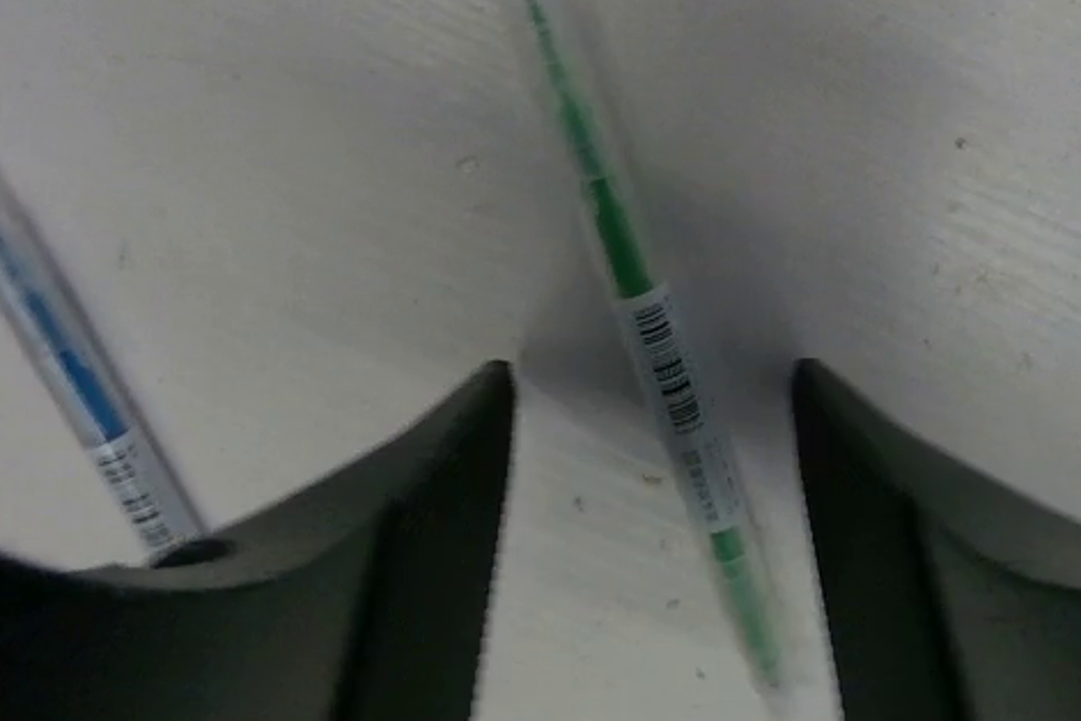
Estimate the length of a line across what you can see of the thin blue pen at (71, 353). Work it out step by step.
Actual size ≈ 1.2 cm
Endpoints: (39, 373), (98, 337)
Size in pixels = √((98 - 39)² + (373 - 337)²) = 69 px
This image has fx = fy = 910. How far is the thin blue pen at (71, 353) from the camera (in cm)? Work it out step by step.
Distance = focal length · actual size / size in pixels = 910 · 1.2 / 69 = 15.8 cm
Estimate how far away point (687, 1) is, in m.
0.12
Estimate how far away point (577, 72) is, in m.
0.13
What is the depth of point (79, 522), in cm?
19.0
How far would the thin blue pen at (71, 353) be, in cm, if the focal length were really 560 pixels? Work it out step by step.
Distance = focal length · actual size / size in pixels = 560 · 1.2 / 69 = 9.7 cm
